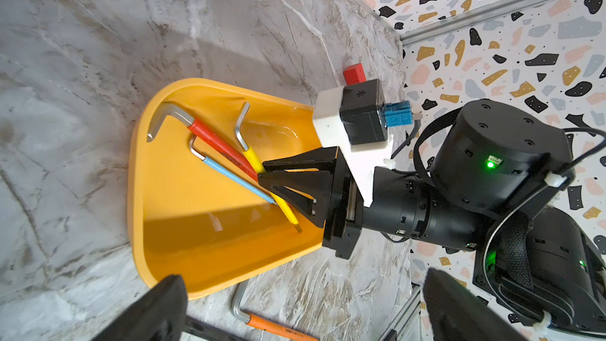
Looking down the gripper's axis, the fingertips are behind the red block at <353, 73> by 41.5 cm.
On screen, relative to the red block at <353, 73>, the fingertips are lower.
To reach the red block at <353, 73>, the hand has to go right.
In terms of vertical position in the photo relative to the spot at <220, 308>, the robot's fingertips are further up.
